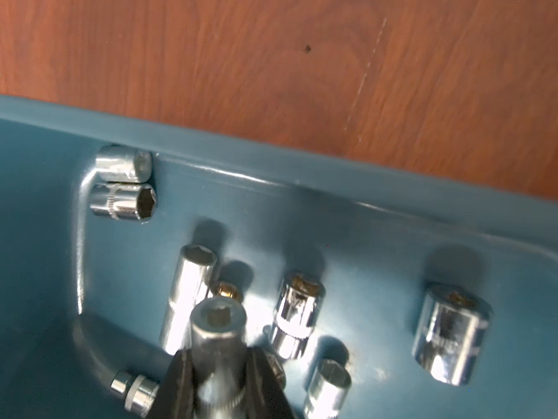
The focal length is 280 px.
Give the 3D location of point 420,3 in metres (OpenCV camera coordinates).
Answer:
(0.043, -0.060, 0.099)

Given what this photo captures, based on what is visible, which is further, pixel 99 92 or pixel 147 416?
pixel 99 92

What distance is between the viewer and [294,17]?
102 millimetres

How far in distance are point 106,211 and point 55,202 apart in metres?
0.030

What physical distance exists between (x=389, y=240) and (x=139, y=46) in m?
0.124

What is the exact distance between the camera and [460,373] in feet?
0.349

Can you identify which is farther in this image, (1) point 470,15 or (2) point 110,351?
(2) point 110,351

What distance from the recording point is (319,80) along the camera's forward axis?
106 millimetres

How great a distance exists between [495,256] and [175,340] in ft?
0.413

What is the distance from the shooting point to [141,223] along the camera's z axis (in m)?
0.127

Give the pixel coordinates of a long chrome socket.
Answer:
(217, 329)

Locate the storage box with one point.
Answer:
(268, 149)

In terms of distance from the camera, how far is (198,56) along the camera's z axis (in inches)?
4.26

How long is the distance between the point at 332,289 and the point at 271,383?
0.053 meters

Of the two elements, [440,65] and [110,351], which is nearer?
[440,65]

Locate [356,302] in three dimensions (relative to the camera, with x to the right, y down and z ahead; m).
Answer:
(0.030, 0.035, 0.124)

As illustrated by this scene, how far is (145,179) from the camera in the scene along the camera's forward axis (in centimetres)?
11.7

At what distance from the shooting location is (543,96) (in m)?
0.102

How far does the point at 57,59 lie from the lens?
0.375ft
